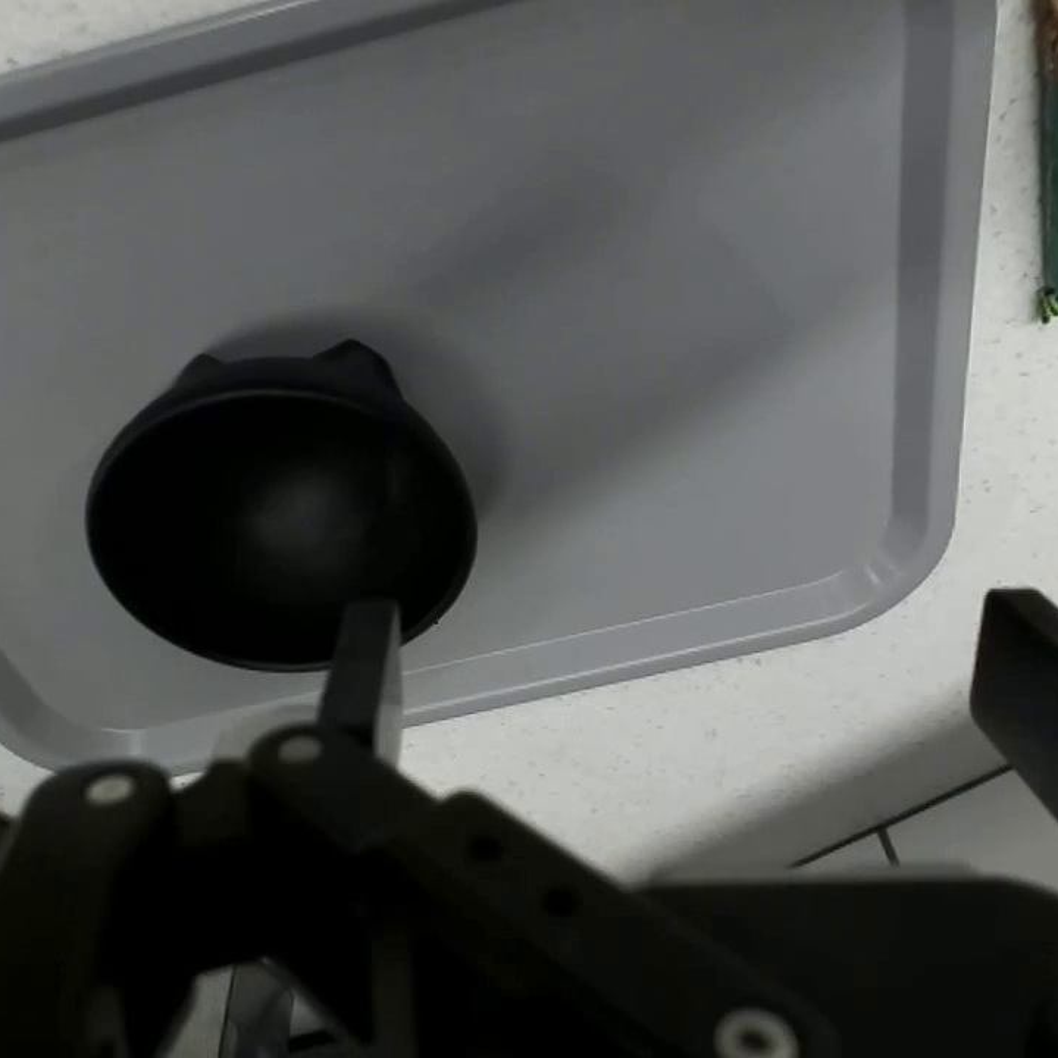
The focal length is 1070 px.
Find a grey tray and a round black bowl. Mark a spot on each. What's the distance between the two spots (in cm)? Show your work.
Grey tray: pixel (617, 203), depth: about 34.4 cm
Round black bowl: pixel (278, 504), depth: about 35.9 cm
Difference across the image: about 14.8 cm
Depth difference = 35.9 - 34.4 = 1.5 cm
Distance = sqrt(difference across the image^2 + depth difference^2) = sqrt(14.8^2 + 1.5^2) = 14.9 cm
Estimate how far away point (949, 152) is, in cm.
32.6
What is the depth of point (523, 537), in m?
0.43
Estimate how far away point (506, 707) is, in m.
0.51
